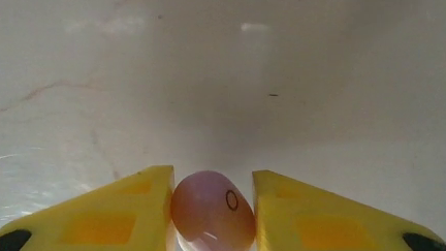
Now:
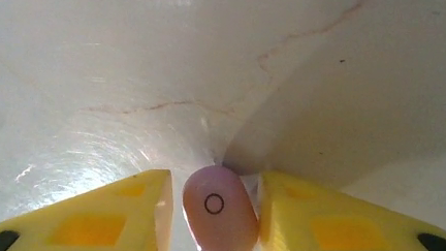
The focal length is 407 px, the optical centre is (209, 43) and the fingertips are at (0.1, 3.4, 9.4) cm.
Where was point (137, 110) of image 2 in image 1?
[13, 103]
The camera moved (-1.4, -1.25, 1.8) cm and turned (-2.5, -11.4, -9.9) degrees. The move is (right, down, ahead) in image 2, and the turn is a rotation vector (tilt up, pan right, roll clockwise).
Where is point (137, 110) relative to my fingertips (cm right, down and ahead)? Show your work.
Match in image 1: (13, 103)
Lens distortion: small
Without the rotation = (13, 103) rotated by (2.5, 11.4, 9.9) degrees = (100, 56)
Disparity in y = 56 − 110 = -54 px
Pixels from centre = 56 − 43 = 13 px
Depth = (focal length × move down − pixels from centre × move ahead) / disparity = (407 × (-1.25) − 13 × 1.8) / (-54) = (-508.75 − 23.4) / (-54) = -532.15 / (-54) = 9.9 cm
Right of the camera = (x − centre x) × depth / focal length = (137 − 209) × 9.9 / 407 = -1.8 cm
Down from the camera = (y − centre y) × depth / focal length = (110 − 43) × 9.9 / 407 = 1.6 cm
Offset = (right, down, depth) − fingertips = (-1.8, 1.6, 9.9) − (0.1, 3.4, 9.4) = (-1.9, -1.8, 0.5) cm
Between the fingers? maybe
